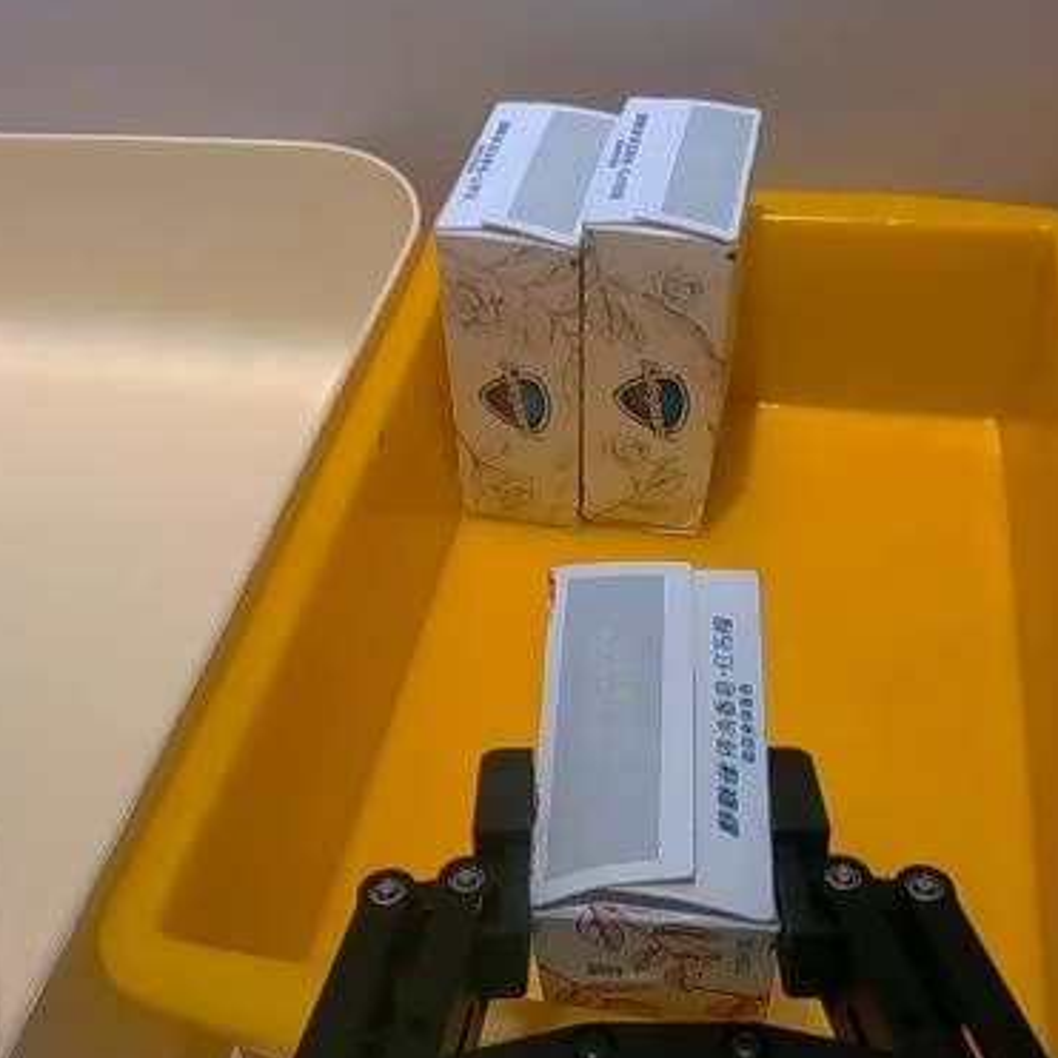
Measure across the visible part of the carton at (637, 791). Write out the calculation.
True size ≈ 3.1 cm
Endpoints: (540, 791), (765, 791)
Apparent size = 765 - 540 = 225 px
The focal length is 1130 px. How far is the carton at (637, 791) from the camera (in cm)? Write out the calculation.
Depth = focal length · true size / apparent size = 1130 · 3.1 / 225 = 15.6 cm
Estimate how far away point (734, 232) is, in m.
0.250
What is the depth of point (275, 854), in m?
0.226
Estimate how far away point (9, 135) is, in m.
0.362
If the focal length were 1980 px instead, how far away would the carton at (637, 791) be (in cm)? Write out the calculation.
Depth = focal length · true size / apparent size = 1980 · 3.1 / 225 = 27.3 cm
